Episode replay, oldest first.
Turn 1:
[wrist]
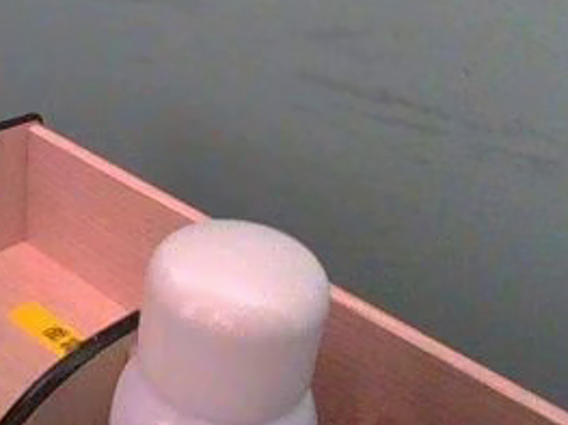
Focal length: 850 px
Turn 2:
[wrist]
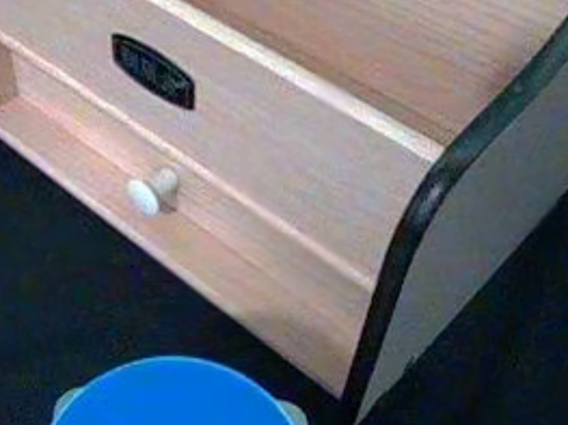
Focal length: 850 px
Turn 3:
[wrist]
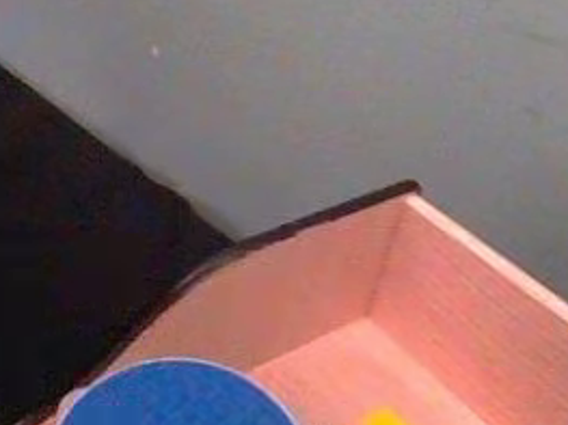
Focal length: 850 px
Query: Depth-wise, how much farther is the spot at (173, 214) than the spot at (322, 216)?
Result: 0.213 meters
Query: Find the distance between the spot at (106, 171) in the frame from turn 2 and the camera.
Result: 0.280 meters
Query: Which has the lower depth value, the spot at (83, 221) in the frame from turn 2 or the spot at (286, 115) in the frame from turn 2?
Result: The spot at (286, 115) in the frame from turn 2
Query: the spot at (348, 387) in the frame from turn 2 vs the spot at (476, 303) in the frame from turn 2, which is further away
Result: The spot at (476, 303) in the frame from turn 2
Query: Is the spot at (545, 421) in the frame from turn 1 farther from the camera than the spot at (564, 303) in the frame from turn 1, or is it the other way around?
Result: The spot at (564, 303) in the frame from turn 1
